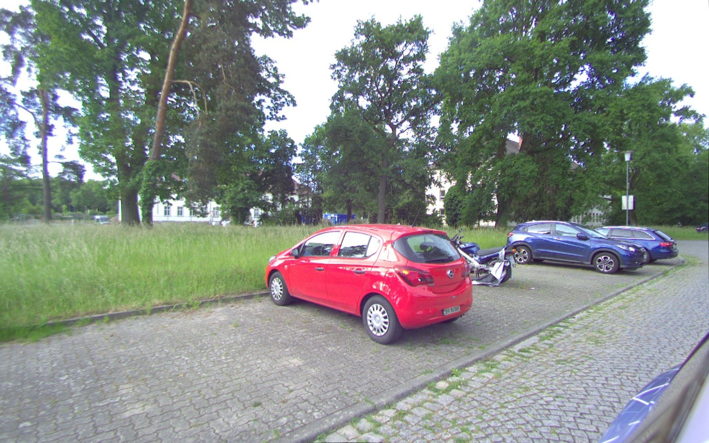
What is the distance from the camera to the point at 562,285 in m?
8.95

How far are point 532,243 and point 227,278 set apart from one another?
10.7 m

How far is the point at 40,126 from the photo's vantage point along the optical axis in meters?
36.3

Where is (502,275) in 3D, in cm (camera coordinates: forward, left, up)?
(870, -363, -132)

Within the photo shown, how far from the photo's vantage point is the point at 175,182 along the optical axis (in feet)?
83.2

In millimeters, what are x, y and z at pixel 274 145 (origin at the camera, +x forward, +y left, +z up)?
(54399, 11127, 10229)

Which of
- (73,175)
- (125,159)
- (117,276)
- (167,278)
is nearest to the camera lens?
(117,276)

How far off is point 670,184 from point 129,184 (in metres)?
69.3

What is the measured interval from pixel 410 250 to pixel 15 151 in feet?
147

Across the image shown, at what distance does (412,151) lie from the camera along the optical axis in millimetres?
28560

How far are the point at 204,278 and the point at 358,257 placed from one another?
362 cm

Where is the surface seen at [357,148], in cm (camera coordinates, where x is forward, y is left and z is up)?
(2678, -57, 484)

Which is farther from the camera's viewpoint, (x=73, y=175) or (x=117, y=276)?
(x=73, y=175)

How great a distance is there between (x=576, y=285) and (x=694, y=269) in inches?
291

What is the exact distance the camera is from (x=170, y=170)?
24.5 meters

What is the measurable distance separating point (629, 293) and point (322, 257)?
7229mm

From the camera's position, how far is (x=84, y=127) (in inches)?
1065

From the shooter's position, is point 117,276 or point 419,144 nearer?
point 117,276

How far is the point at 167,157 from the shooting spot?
80.3 feet

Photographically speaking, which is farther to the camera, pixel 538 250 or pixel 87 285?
pixel 538 250

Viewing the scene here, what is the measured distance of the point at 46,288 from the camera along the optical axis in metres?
5.81

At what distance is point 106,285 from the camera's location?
6351 millimetres

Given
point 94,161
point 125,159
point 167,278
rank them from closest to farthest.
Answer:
point 167,278 < point 125,159 < point 94,161
